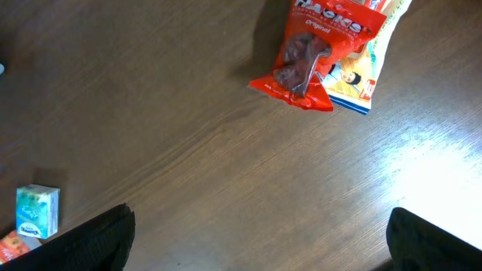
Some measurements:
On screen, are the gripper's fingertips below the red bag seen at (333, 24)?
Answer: Yes.
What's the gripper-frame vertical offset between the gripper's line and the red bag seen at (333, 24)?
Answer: Go 1.9 inches up.
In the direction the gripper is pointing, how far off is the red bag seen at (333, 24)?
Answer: It's 10.1 inches.
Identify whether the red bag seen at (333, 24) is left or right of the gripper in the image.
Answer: Going by the photo, right.
